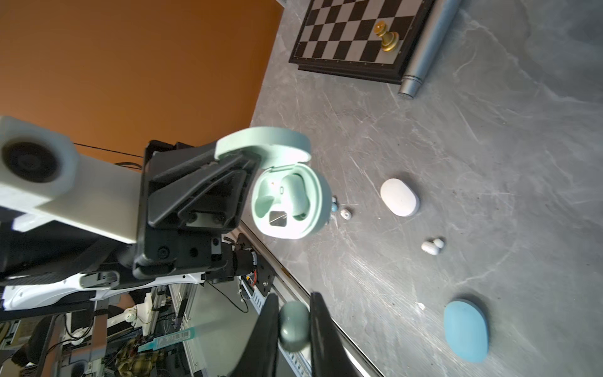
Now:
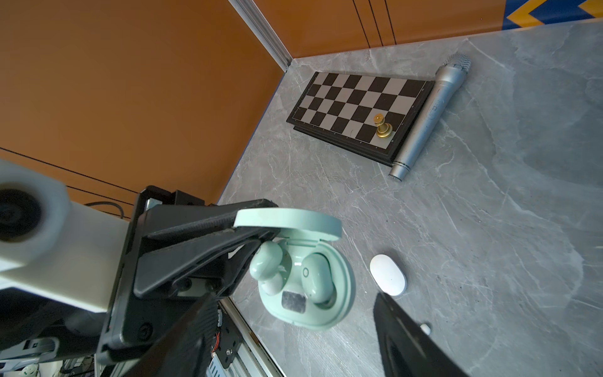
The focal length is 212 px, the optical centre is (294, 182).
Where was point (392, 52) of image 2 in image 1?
out of view
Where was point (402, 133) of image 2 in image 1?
[411, 40]
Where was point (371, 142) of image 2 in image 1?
[377, 60]
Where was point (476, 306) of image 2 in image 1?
[494, 214]
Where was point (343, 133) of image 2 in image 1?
[346, 58]
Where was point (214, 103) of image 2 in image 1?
[216, 61]
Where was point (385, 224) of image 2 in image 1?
[397, 149]
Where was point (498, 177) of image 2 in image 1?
[531, 65]
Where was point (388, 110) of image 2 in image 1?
[394, 16]
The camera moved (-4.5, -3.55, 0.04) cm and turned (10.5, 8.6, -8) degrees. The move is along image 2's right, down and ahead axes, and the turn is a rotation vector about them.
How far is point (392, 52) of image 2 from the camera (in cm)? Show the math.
Match in image 1: out of view, so can't triangulate
Estimated depth: about 51.5 cm
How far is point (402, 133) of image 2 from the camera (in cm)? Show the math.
Match in image 1: (411, 40)
Lens distortion: small, but non-square pixels can throw off triangulation
Estimated depth: about 38.4 cm
